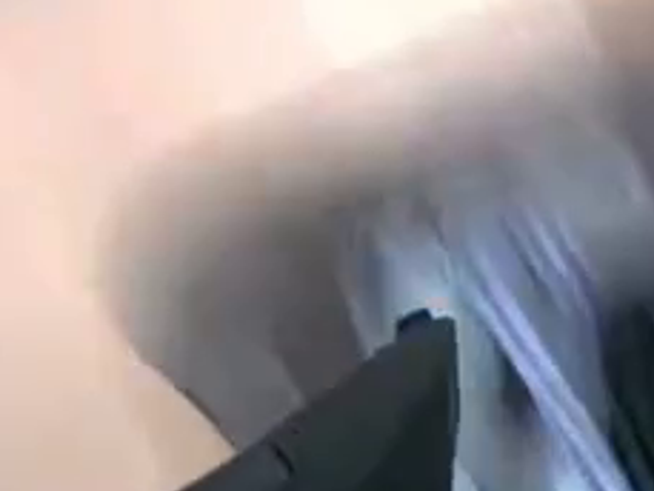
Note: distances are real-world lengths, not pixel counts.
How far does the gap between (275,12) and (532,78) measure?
0.216ft

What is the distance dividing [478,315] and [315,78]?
72 mm

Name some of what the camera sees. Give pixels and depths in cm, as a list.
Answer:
- blurred grey bin [484,246]: 23.1 cm

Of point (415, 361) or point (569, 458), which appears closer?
point (415, 361)

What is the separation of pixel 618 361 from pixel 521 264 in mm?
35

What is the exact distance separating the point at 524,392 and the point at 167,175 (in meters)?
0.102

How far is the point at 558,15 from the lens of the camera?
23.1 centimetres

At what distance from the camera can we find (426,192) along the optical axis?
23.3cm

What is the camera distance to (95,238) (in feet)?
0.790

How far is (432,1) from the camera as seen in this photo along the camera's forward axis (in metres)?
0.234

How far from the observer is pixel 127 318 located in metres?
0.240

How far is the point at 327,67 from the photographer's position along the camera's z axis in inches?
9.30

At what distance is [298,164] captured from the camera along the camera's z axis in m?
0.237

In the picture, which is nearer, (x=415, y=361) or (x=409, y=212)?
(x=415, y=361)

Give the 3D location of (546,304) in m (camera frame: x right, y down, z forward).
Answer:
(0.056, 0.015, 0.230)

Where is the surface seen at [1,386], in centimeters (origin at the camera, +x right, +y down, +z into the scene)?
(-7.4, 3.3, 24.2)

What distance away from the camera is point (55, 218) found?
241mm
